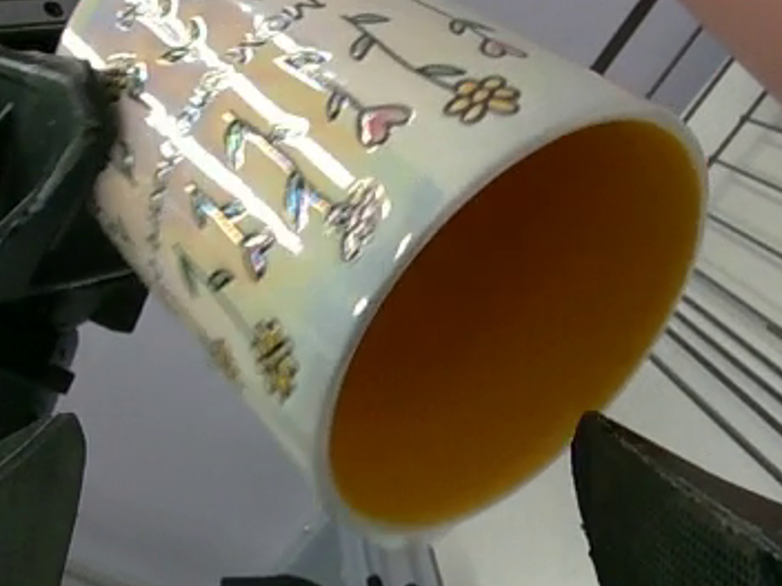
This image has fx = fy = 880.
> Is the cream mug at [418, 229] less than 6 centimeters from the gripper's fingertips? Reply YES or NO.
YES
